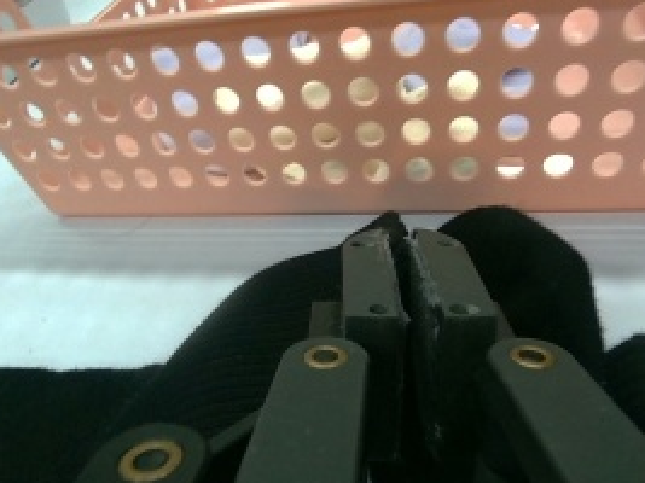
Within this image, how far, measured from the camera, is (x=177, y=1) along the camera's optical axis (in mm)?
339

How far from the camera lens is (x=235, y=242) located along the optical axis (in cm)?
20.3

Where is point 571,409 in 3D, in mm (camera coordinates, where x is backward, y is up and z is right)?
(-59, -20, 29)

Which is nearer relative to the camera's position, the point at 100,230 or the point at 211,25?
the point at 211,25

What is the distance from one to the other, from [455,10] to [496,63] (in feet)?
0.064

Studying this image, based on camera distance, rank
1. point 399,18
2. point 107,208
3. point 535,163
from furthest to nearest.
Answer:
point 107,208
point 535,163
point 399,18

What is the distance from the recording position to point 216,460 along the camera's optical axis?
0.196 feet

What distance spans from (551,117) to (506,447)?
11.4 centimetres

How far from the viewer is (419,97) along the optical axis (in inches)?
6.18

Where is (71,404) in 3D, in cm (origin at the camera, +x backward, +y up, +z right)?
(-15.1, -4.6, -7.0)

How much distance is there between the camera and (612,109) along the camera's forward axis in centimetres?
14.6

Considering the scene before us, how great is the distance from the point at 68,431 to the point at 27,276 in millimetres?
99

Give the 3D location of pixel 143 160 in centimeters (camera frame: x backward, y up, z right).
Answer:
(-20.0, 3.0, -6.6)

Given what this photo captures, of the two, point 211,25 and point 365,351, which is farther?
point 211,25

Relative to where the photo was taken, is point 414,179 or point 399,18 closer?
point 399,18

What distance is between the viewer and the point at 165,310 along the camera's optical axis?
0.611ft

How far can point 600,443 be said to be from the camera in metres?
0.054

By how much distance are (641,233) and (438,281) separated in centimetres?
11.9

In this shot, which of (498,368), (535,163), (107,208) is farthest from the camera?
(107,208)

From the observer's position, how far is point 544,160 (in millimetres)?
164

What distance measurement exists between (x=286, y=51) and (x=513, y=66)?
6.5cm

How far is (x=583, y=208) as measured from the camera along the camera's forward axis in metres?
0.175

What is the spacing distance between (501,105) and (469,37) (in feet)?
0.075
